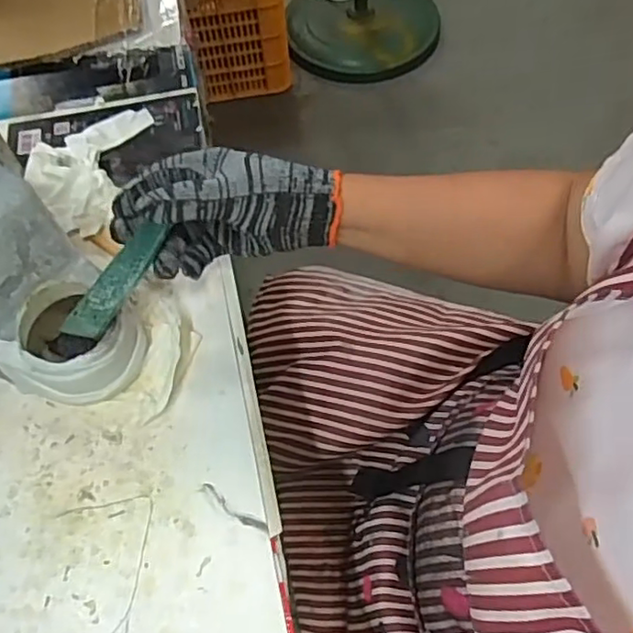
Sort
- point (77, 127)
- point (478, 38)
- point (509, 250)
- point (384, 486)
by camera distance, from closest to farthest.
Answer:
1. point (509, 250)
2. point (384, 486)
3. point (77, 127)
4. point (478, 38)

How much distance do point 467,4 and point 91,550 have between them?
2010 mm

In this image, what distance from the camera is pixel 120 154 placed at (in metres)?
0.57

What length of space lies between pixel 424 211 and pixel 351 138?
1.42 m

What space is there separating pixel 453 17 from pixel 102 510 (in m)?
1.92

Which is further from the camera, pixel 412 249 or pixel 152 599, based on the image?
pixel 412 249

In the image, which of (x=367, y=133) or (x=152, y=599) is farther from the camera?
(x=367, y=133)

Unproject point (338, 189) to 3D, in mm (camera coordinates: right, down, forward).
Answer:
(15, -85, 406)

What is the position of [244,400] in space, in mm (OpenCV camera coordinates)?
(-51, 60, 434)

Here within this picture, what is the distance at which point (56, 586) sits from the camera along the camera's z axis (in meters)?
0.38

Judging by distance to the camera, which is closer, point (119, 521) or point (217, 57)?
point (119, 521)

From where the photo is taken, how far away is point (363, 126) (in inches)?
69.97

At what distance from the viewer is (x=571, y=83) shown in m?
1.80

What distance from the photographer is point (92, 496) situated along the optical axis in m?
0.41

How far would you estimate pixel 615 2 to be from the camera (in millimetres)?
1910

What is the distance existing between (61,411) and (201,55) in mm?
1448

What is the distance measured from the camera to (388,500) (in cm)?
52.0

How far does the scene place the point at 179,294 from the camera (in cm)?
48.1

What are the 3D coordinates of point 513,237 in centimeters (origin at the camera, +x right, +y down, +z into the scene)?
(13.4, -5.4, 41.5)

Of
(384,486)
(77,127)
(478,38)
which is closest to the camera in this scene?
(384,486)

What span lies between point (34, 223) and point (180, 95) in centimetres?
25.3

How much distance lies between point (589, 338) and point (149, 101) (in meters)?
0.49

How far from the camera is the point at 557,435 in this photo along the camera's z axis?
0.30 m
